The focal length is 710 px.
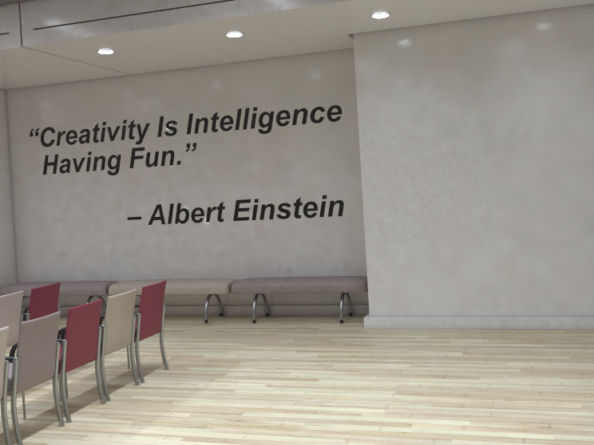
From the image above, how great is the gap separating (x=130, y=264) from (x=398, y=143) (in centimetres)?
451

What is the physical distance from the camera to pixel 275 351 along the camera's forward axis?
7.58m

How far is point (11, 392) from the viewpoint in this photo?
5.04 metres

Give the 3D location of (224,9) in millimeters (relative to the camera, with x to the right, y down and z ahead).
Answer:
(-740, -2189, 7176)

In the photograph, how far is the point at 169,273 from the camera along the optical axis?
404 inches

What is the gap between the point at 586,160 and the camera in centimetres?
763

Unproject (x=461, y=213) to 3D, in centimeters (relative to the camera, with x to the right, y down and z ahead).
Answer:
(188, -11, 809)

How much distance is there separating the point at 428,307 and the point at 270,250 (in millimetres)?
2476

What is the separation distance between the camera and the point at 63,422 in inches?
217

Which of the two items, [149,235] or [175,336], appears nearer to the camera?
[175,336]

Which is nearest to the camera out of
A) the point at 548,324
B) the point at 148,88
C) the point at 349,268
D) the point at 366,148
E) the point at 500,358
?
the point at 500,358

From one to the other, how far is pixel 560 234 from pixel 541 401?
113 inches

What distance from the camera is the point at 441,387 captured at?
592 centimetres

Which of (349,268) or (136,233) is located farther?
(136,233)

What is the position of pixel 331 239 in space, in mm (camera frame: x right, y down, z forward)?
(464, 227, 9463)

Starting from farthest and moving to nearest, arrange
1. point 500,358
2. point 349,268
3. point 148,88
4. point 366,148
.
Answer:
1. point 148,88
2. point 349,268
3. point 366,148
4. point 500,358

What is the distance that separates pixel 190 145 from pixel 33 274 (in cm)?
332

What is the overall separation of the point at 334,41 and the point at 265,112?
150 cm

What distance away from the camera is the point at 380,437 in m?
4.85

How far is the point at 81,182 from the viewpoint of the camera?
10.6m

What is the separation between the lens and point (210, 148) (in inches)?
391

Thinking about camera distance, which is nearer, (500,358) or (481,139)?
(500,358)

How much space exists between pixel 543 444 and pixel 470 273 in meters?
3.68
